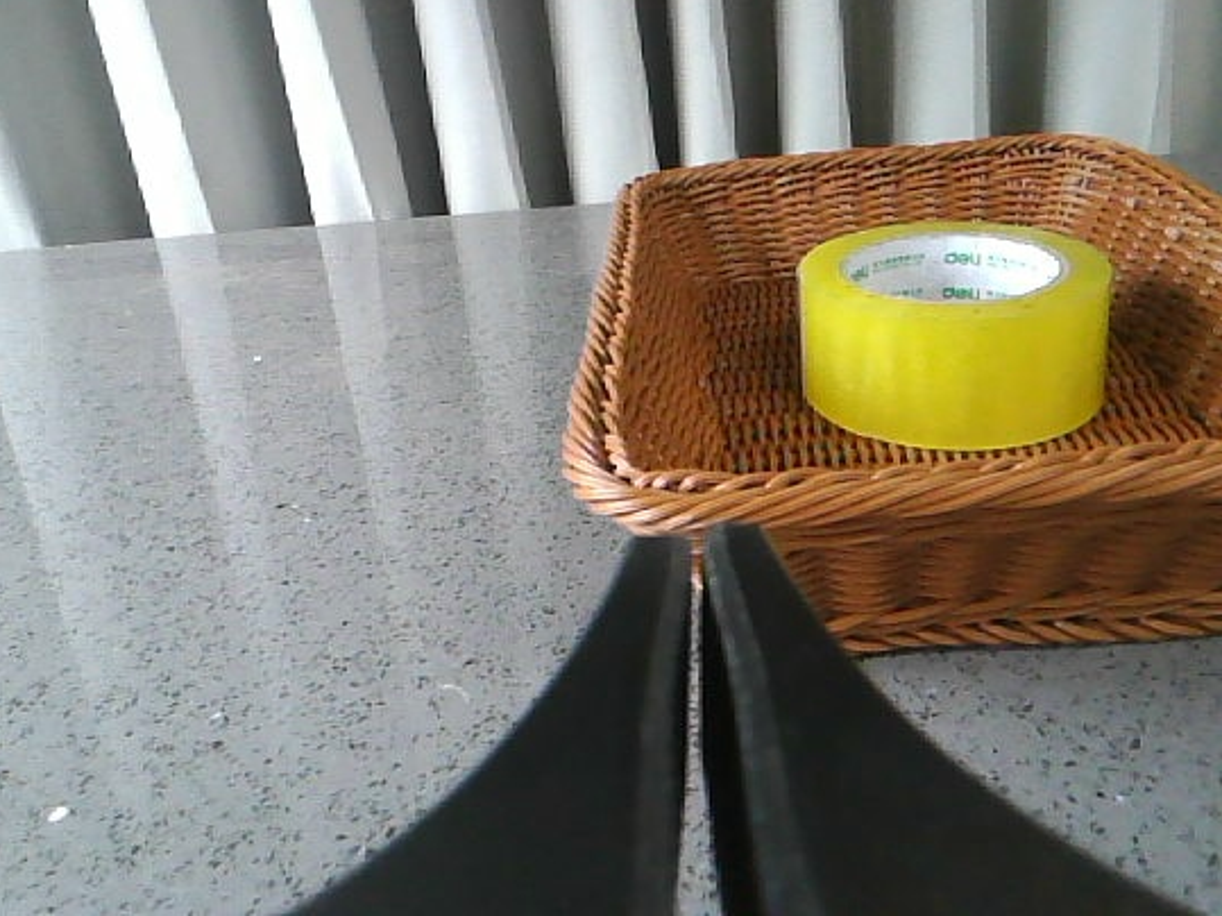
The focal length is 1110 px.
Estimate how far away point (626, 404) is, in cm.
32.6
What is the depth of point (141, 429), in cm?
47.8
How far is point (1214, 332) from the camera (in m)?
0.404
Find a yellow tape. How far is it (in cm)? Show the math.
Pixel: (955, 336)
Edge pixels: (803, 335), (1105, 335)
Apparent size = 1105 − 803 = 302 px
Physical size ≈ 10.5 cm
Depth = focal length × physical size ÷ apparent size = 1110 × 10.5 ÷ 302 = 38.6 cm
